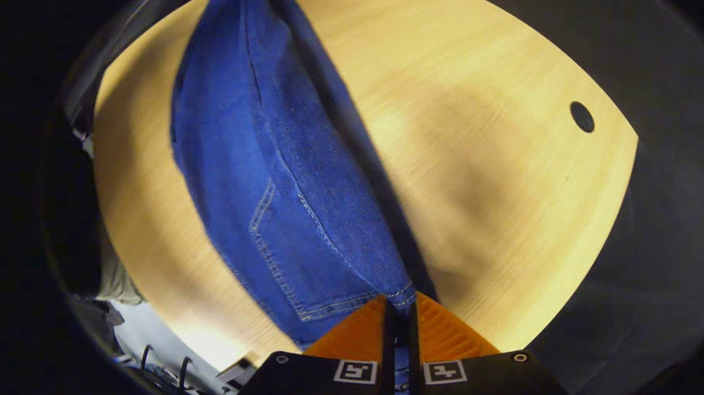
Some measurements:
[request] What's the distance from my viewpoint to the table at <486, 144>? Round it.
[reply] 19 centimeters
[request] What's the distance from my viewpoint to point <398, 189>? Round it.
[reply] 19 centimeters
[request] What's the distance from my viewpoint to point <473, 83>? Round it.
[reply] 20 centimeters
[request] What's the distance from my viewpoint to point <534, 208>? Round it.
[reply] 18 centimeters
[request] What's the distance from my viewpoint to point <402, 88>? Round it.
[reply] 21 centimeters
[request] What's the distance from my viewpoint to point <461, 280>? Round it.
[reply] 18 centimeters
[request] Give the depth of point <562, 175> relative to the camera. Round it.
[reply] 18 centimeters
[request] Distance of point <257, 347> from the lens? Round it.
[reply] 17 centimeters
